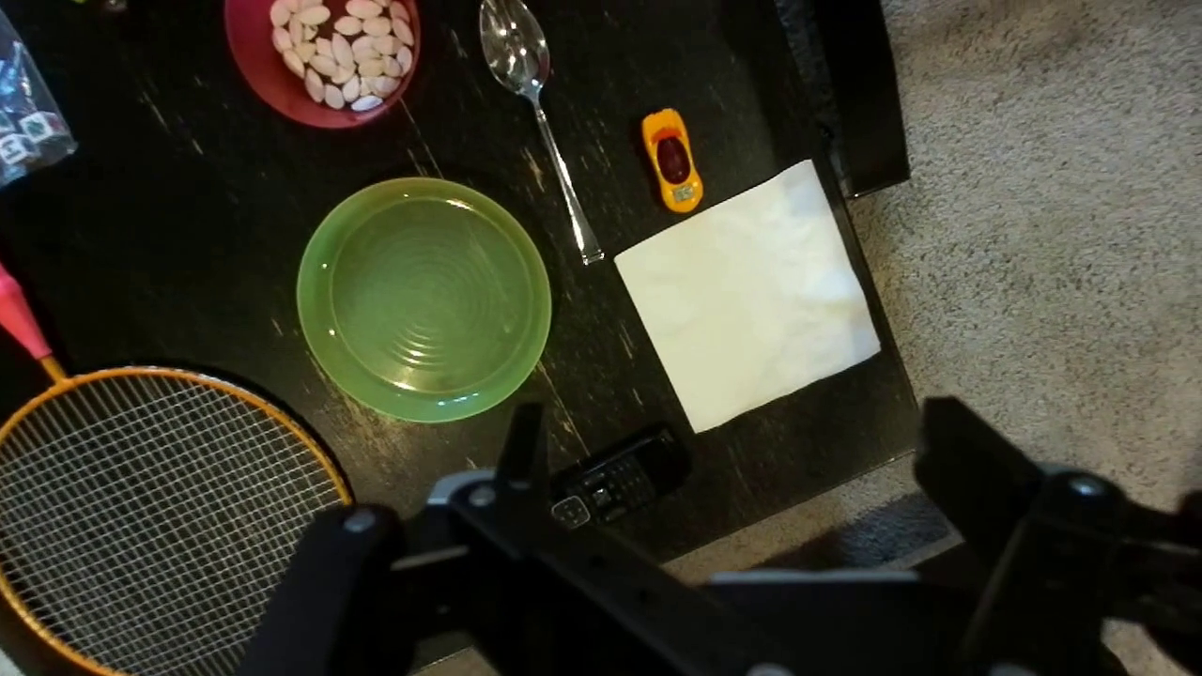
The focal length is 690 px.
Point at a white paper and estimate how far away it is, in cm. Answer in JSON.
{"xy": [747, 296], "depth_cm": 53.8}
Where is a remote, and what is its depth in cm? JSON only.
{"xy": [624, 478], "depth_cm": 56.6}
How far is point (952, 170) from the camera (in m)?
0.921
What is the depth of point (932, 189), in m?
0.927
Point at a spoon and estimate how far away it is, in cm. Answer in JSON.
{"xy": [561, 175], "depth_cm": 50.6}
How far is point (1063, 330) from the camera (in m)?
0.976
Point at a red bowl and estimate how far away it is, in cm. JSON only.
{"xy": [263, 82], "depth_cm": 47.8}
